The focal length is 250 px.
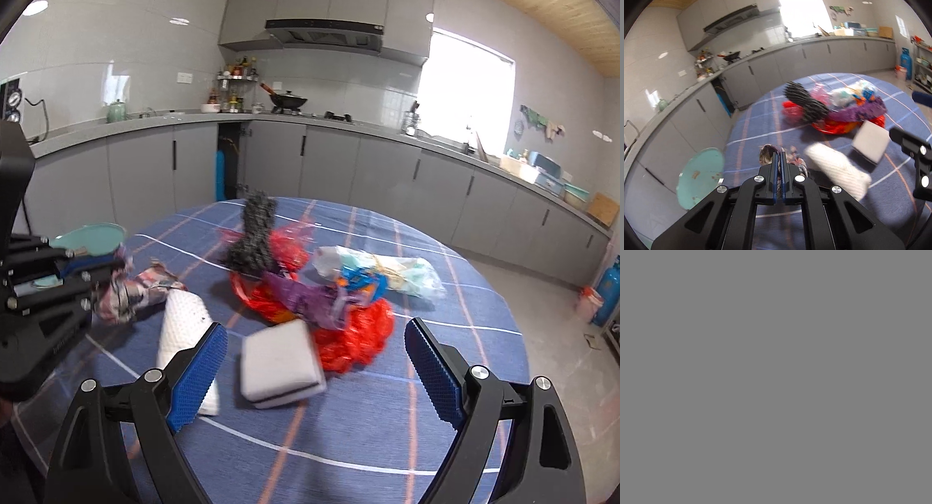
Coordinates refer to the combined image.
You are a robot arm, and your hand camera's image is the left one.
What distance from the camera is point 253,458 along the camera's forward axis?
0.392ft

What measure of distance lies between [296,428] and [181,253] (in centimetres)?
27.2

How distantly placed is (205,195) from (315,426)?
152.2cm

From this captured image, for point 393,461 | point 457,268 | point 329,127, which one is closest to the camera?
point 393,461

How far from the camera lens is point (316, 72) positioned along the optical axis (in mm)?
1875

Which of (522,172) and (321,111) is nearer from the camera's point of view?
(522,172)

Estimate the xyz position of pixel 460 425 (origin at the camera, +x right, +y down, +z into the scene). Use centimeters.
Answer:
(4.4, 5.0, 5.1)

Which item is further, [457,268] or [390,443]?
[457,268]

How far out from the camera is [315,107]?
6.666ft

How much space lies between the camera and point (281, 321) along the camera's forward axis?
0.764 ft

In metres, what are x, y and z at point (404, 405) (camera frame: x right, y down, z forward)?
(0.077, 0.126, 0.171)

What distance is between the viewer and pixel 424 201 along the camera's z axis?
1.68 metres

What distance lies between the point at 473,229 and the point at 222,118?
1946 millimetres

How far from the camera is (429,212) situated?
1.71m

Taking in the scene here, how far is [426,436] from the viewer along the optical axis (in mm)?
141

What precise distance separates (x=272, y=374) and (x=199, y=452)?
0.08 meters

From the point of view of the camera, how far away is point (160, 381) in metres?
0.06
